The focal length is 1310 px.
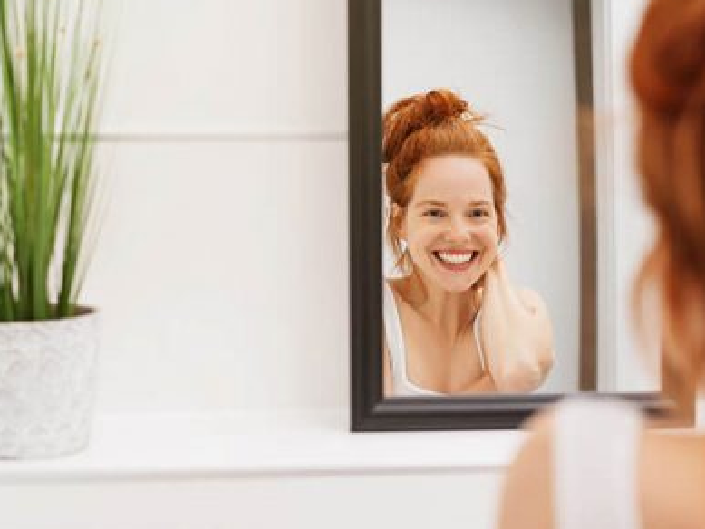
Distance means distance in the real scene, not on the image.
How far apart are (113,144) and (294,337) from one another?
1.11 ft

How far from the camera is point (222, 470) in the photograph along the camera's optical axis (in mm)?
1537

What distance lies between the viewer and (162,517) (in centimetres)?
154

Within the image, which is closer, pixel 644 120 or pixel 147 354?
pixel 644 120

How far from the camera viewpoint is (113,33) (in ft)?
5.42

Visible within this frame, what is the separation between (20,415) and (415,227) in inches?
21.1

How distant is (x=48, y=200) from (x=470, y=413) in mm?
587

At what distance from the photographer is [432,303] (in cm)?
167

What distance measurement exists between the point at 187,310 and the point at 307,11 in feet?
1.35

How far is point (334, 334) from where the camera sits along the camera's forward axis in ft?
5.60

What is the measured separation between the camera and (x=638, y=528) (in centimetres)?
70

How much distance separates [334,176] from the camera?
1687mm

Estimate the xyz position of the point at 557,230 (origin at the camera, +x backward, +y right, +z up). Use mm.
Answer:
(-1679, 264, 43)

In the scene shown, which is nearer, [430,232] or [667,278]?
[667,278]

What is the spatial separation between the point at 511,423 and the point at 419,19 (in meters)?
0.53

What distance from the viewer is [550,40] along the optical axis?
1.65 m

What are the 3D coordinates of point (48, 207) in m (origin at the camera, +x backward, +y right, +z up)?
(-1.53, -0.35, 0.07)

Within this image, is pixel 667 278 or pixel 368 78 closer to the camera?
pixel 667 278

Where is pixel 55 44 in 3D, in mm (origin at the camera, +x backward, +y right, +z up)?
(-1568, -354, 262)

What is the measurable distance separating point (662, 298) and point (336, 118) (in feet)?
3.27

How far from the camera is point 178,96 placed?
1.67 meters
